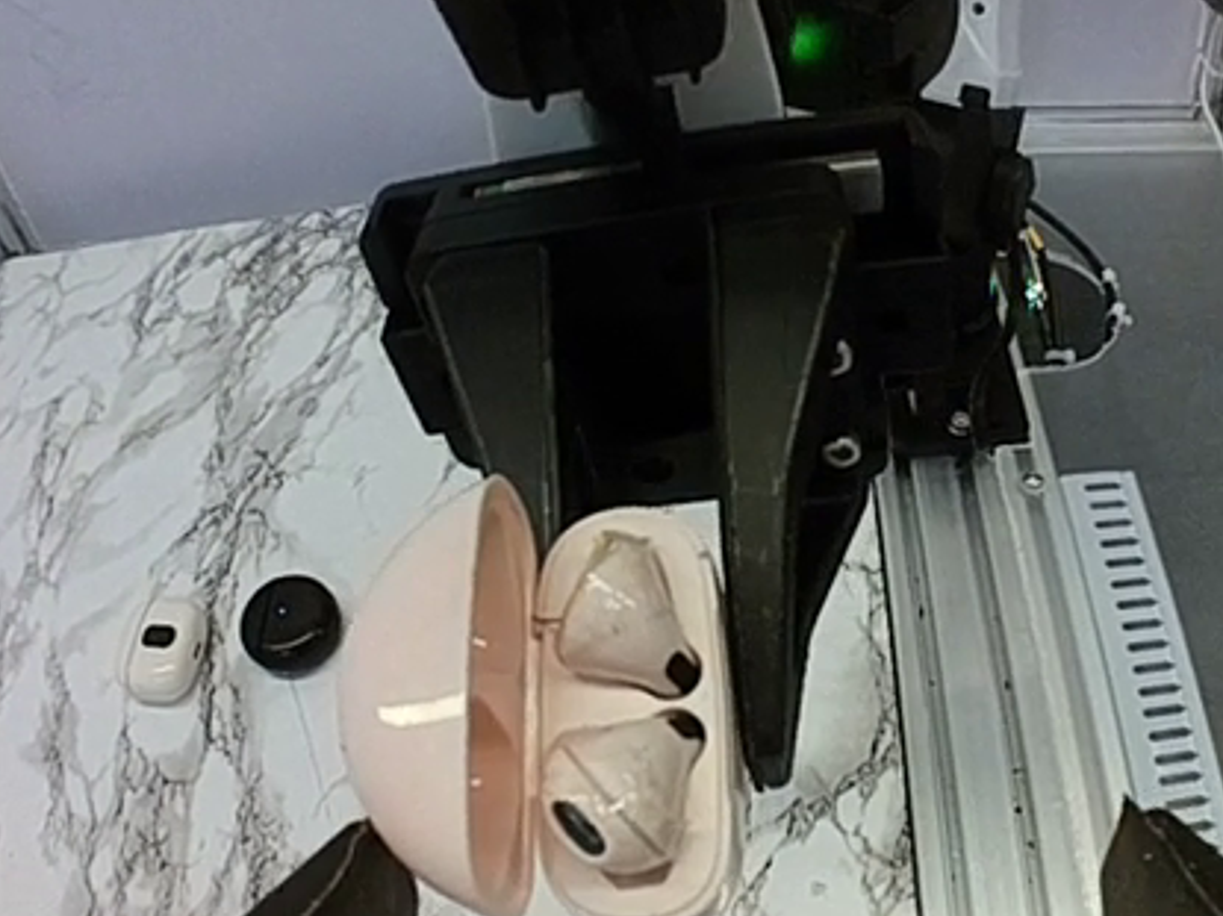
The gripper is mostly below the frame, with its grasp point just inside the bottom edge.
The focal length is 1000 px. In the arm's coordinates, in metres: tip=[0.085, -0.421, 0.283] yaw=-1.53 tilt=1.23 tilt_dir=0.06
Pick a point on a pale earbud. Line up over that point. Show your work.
Pale earbud: pixel (617, 781)
Spot straight below the gripper: (758, 879)
Offset right in the picture ≈ -0.013 m
Offset up in the picture ≈ 0.006 m
Picture right, in the arm's axes = (cos(yaw), sin(yaw)) = (cos(-1.53), sin(-1.53)) = (0.041, -0.999)
Picture up, in the arm's axes = (-sin(yaw), cos(yaw)) = (0.999, 0.041)
Move = offset right × picture right + offset up × picture up = -0.013 × (0.041, -0.999) + 0.006 × (0.999, 0.041) = (0.005, 0.013) m
New position = tip + move = (0.085, -0.421) + (0.005, 0.013) = (0.090, -0.408) m
Distance to move = √(0.005² + 0.013²) = 0.014 m
Lined up to begin with (within 0.02 m)? 0.014 < 0.02, so yes
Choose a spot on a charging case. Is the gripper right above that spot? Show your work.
Charging case: pixel (458, 693)
Spot straight below the gripper: (758, 879)
Offset right in the picture ≈ -0.026 m
Offset up in the picture ≈ 0.010 m
Picture right, in the arm's axes = (cos(yaw), sin(yaw)) = (cos(-1.53), sin(-1.53)) = (0.041, -0.999)
Picture up, in the arm's axes = (-sin(yaw), cos(yaw)) = (0.999, 0.041)
Move = offset right × picture right + offset up × picture up = -0.026 × (0.041, -0.999) + 0.010 × (0.999, 0.041) = (0.009, 0.026) m
New position = tip + move = (0.085, -0.421) + (0.009, 0.026) = (0.094, -0.395) m
Distance to move = √(0.009² + 0.026²) = 0.028 m
Lined up (within 0.02 m)? 0.028 ≥ 0.02, so no
